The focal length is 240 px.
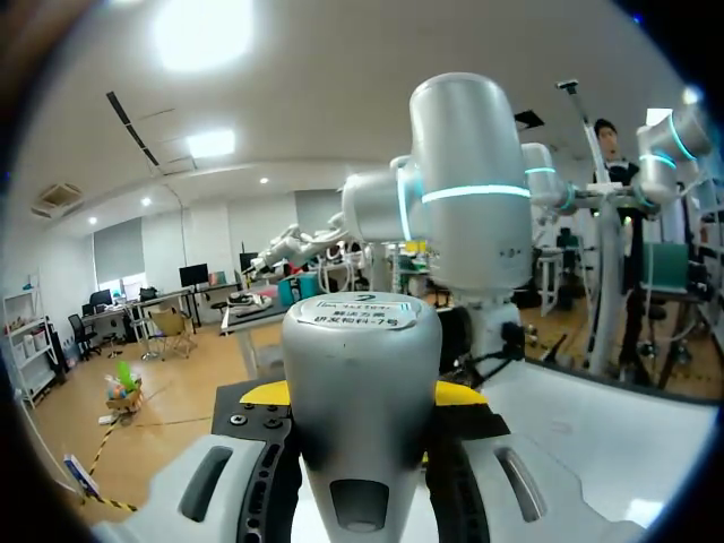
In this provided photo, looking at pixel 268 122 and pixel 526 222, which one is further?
pixel 268 122

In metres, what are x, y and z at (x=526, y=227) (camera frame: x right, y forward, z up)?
(0.124, 0.155, 0.041)

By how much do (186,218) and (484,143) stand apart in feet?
17.26

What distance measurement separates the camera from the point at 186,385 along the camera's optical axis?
174.6cm

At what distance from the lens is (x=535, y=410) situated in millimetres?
286

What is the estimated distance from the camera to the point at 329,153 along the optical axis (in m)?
3.41

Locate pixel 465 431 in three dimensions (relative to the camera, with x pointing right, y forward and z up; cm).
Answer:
(3.1, 6.0, -4.8)

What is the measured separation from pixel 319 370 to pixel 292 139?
11.221ft

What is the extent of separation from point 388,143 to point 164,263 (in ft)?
15.36

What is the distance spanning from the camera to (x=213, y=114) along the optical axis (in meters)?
1.60

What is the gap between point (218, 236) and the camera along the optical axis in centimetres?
407.5

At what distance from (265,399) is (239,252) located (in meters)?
4.99

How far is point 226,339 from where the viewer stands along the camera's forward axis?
3.10 meters

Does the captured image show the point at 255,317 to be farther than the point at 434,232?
Yes

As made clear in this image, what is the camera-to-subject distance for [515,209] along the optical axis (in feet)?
0.49

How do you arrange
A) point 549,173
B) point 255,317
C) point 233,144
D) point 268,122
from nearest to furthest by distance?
point 549,173 → point 255,317 → point 268,122 → point 233,144

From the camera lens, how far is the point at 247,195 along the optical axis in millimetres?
4307
